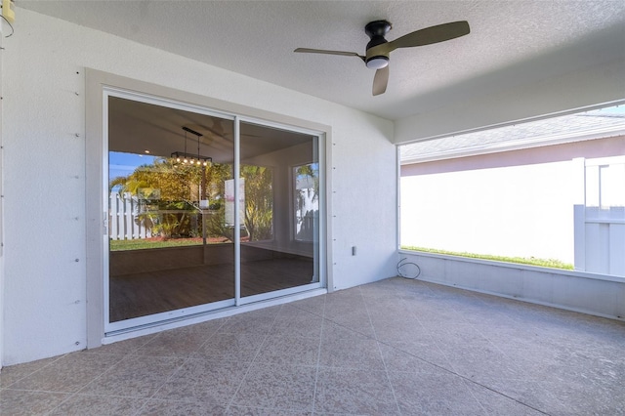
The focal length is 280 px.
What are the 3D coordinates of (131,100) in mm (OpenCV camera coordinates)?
(-1714, -1021, 2658)

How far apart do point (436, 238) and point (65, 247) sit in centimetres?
501

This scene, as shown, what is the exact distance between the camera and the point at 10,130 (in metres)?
2.06

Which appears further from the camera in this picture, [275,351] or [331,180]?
[331,180]

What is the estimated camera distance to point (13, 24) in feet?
6.78

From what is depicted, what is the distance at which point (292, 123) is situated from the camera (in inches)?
143

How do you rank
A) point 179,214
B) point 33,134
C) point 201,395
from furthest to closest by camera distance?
point 179,214, point 33,134, point 201,395

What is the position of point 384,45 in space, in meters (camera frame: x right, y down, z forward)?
(0.56, -1.26, 2.18)

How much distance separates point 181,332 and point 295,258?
79.7 inches

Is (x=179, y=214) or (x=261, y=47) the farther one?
(x=179, y=214)

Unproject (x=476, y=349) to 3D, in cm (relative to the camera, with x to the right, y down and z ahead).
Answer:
(136, 118, 234)

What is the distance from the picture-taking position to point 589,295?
3.17 m

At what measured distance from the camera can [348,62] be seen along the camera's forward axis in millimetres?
2885

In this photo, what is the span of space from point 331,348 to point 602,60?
3889mm

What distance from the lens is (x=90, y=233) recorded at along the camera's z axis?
2324mm

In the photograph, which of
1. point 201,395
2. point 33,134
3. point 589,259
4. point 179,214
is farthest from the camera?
point 179,214

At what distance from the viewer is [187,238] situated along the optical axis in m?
4.53

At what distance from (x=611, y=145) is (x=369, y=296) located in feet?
10.8

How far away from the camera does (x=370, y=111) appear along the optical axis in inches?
175

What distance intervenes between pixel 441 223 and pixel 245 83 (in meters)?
3.88

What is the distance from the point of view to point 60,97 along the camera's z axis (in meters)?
2.23

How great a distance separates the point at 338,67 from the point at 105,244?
2.81 m

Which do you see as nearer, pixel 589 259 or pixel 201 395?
pixel 201 395
